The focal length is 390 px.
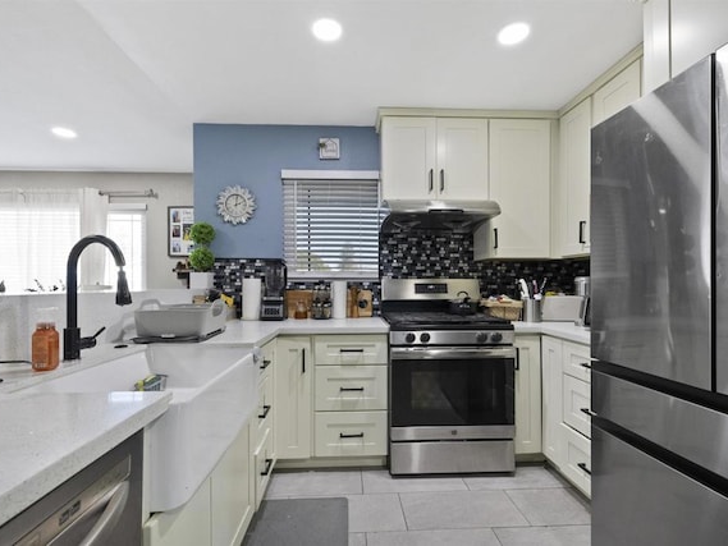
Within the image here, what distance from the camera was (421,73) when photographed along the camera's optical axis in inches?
89.8

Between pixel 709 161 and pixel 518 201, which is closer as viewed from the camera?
pixel 709 161

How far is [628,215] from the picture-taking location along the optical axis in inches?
46.8

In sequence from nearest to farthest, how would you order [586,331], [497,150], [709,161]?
[709,161] < [586,331] < [497,150]

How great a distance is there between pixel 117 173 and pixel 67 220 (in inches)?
31.8

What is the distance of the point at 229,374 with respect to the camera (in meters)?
1.22

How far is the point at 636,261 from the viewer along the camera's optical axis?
1159 mm

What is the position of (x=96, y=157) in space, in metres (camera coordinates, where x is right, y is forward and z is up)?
(-2.88, 4.26, 1.24)

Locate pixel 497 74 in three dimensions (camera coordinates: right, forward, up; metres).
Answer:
(0.79, 2.30, 1.17)

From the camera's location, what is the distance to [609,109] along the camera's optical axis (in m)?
2.25

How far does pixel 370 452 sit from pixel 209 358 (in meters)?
1.21

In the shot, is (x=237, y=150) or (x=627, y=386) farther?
(x=237, y=150)

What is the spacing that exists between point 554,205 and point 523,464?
1768 millimetres

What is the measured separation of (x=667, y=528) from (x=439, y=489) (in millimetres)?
1325

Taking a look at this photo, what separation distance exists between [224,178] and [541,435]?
2.82 metres

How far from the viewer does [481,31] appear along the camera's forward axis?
6.27 feet

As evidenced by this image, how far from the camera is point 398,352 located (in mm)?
2313

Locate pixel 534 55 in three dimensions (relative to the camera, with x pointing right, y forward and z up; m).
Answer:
(0.93, 2.12, 1.19)

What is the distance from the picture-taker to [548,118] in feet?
9.11

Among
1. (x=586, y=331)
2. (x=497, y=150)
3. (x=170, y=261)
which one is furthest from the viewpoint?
(x=170, y=261)

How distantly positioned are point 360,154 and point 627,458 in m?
2.51

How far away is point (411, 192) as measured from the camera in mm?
2728

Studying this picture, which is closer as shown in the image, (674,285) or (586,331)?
(674,285)
